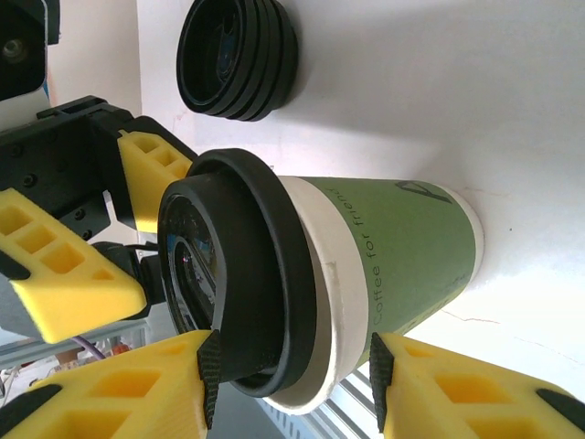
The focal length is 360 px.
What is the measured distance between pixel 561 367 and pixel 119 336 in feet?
2.429

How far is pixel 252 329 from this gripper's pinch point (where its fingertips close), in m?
0.013

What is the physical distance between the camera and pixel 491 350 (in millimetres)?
174

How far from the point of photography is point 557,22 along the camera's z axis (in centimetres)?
13.6

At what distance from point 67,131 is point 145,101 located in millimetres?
459

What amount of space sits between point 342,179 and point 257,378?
0.242 ft

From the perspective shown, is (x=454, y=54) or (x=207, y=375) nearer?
(x=207, y=375)

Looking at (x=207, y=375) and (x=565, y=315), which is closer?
(x=207, y=375)

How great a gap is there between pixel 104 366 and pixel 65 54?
67.8 centimetres

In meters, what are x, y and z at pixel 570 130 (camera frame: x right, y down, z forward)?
(0.108, -0.034, 0.137)

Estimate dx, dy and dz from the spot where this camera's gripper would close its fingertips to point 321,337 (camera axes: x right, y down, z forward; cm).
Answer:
(0.7, -0.1, 0.6)

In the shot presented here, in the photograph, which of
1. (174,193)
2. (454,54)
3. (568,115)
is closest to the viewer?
(174,193)

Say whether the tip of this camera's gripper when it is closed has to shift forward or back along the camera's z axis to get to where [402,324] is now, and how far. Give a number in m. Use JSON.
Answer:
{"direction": "forward", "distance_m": 0.029}

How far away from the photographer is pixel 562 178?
0.141 metres

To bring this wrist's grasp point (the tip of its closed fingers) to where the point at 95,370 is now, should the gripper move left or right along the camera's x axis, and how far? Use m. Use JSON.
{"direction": "left", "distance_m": 0.039}

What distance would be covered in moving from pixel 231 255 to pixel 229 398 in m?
0.426

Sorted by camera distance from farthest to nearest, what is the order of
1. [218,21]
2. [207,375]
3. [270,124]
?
[270,124] > [218,21] > [207,375]

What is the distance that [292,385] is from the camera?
11.6cm

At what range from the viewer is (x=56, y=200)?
0.173m

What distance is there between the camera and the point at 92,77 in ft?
2.010

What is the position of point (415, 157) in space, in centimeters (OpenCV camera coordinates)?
(6.7, -3.3, 19.4)

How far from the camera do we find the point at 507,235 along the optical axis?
0.527ft

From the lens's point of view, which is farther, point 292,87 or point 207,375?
point 292,87

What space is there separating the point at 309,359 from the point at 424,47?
0.533 feet

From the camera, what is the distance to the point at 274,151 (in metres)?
0.301

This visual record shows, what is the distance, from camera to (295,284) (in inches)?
3.75

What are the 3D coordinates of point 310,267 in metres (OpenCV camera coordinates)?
(0.005, 0.013, 0.098)
